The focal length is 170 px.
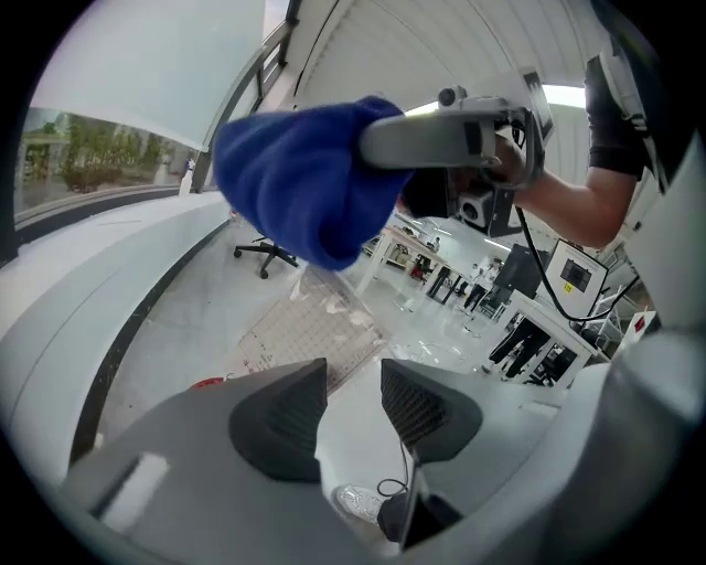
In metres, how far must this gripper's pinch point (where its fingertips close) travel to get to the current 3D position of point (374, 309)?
1.562

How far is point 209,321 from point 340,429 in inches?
29.34

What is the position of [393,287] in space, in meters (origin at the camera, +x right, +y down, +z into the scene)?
(0.715, 0.142, 2.739)

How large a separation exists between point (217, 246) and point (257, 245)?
0.387 meters

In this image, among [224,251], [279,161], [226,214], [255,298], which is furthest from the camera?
[226,214]

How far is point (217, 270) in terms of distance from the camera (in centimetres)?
100.3

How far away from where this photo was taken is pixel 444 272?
11.475 ft

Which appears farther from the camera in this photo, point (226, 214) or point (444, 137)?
point (226, 214)

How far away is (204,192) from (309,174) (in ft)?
7.221

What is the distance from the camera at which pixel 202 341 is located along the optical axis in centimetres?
53.7

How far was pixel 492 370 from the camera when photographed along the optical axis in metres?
1.292

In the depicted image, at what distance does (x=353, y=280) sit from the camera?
217.4 centimetres

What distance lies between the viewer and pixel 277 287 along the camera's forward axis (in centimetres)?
119.9

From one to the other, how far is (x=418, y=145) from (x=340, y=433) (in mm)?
764

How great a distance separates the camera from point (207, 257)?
1072mm

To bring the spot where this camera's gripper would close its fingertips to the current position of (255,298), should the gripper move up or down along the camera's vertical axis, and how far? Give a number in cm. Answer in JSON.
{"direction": "down", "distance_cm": 7.0}

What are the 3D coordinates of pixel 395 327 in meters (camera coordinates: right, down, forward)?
(0.414, 0.446, 1.477)

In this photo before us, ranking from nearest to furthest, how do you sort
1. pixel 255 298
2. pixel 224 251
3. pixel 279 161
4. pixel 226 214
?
pixel 279 161 < pixel 255 298 < pixel 224 251 < pixel 226 214

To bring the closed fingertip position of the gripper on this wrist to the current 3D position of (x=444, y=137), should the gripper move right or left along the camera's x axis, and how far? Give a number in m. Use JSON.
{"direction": "right", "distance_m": 0.054}

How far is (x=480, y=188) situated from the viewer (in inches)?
4.59

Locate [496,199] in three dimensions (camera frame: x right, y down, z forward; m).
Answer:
(0.133, -0.073, 0.114)

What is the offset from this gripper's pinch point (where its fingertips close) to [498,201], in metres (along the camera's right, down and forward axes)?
(0.127, -0.125, 0.005)

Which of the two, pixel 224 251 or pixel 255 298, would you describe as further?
pixel 224 251

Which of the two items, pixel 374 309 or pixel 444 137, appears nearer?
pixel 444 137

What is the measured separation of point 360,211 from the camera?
0.101 metres

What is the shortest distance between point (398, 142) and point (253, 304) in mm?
1060

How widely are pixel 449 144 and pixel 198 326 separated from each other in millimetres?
958
